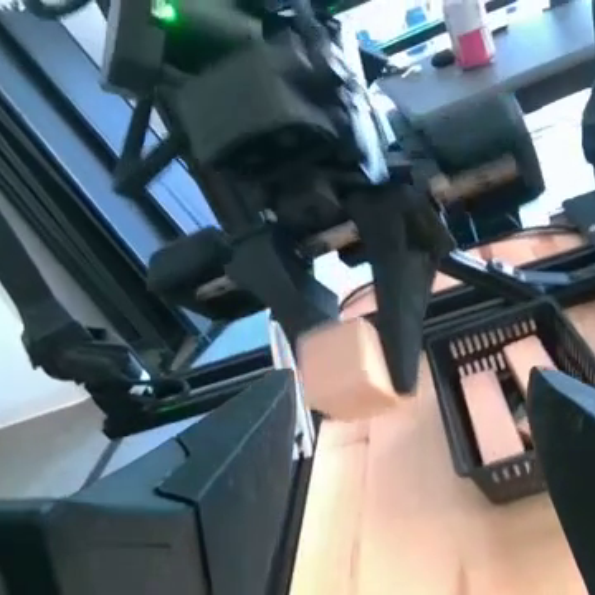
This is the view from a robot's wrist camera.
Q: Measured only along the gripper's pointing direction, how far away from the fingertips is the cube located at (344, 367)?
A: 8.3 cm
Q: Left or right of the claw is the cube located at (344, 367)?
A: Left
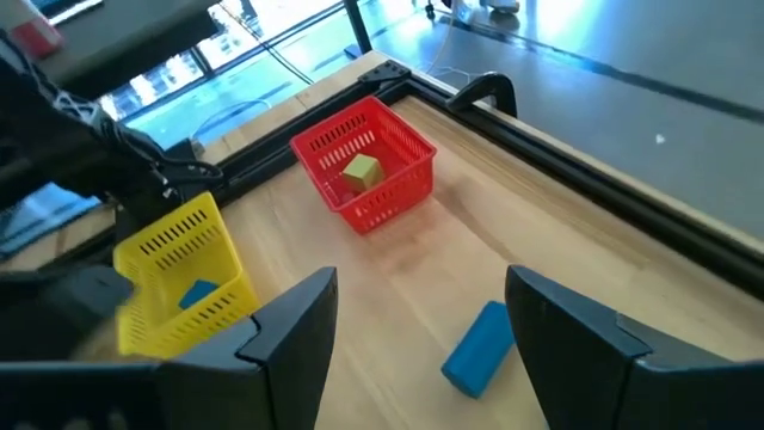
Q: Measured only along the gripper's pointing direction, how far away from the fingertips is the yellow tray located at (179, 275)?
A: 28.6 cm
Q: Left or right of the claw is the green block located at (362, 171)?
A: Left
